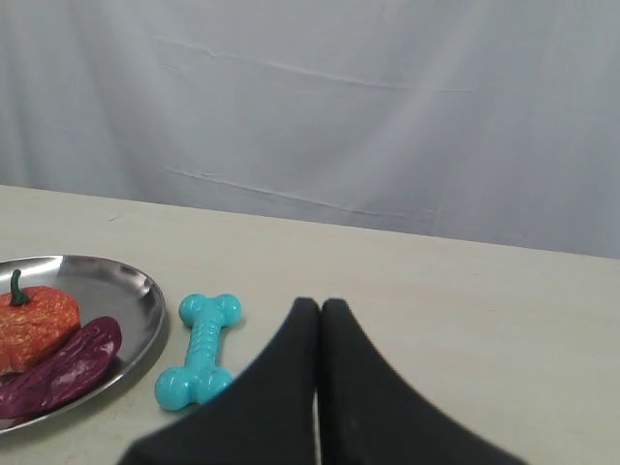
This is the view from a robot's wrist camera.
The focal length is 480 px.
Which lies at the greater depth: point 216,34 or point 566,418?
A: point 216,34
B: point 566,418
A
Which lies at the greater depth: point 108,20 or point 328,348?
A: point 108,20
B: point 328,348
A
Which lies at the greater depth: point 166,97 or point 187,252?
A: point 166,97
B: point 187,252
A
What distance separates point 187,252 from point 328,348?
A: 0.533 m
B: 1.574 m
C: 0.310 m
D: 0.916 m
A
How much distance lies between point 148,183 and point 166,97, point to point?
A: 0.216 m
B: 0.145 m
A
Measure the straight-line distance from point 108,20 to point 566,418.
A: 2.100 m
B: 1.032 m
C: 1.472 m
B
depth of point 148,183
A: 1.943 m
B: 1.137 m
B
